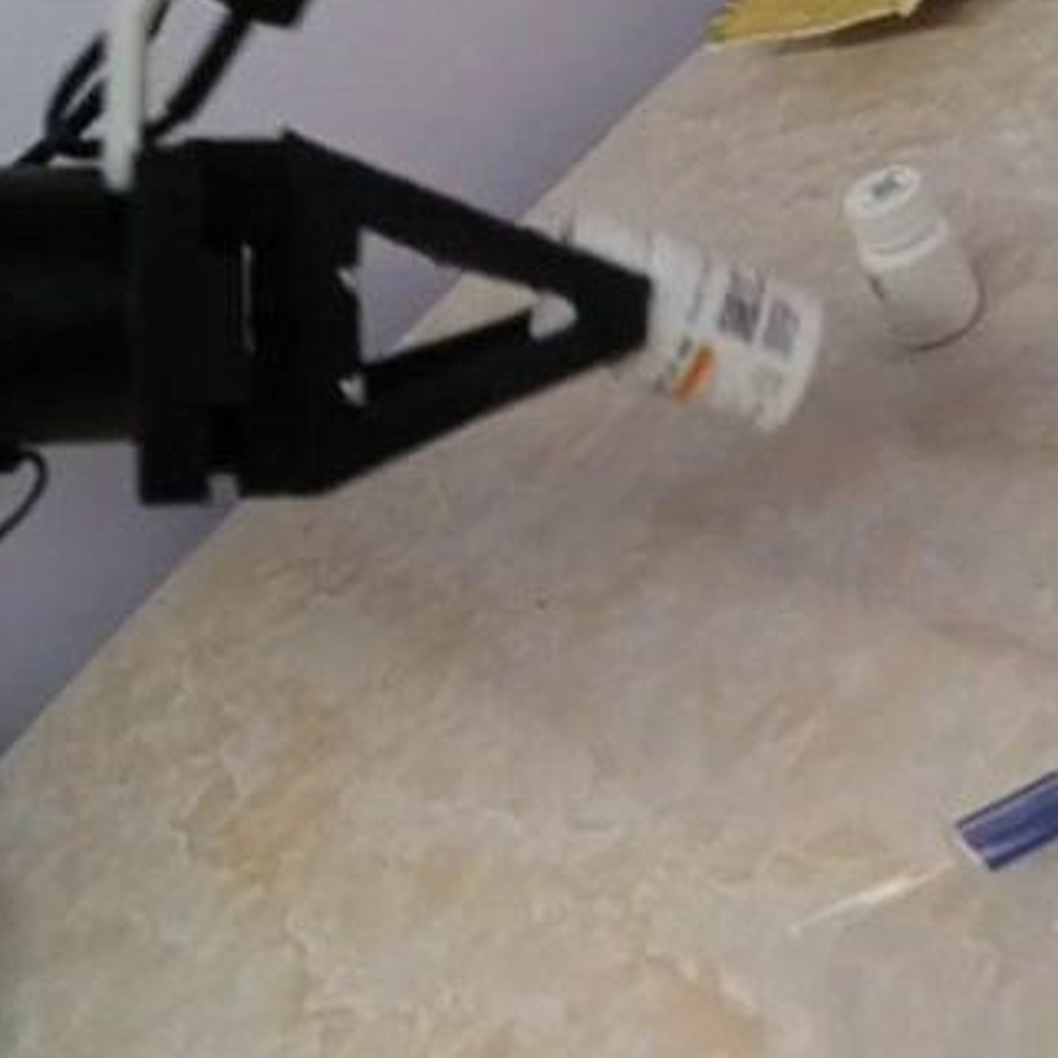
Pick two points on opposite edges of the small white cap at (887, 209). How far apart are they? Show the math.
Real size: about 2.4 cm
Edge pixels: (851, 225), (926, 193)
Size in the image = sqrt((926 - 851)^2 + (225 - 193)^2) = 82 px
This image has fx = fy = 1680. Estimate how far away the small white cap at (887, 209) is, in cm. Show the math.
Depth = focal length * real size / size in the image = 1680 * 2.4 / 82 = 49.2 cm
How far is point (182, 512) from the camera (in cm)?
76.2
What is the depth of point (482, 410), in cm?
33.0
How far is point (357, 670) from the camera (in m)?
0.57
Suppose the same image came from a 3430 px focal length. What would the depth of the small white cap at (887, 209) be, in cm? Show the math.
Depth = focal length * real size / size in the image = 3430 * 2.4 / 82 = 100.4 cm
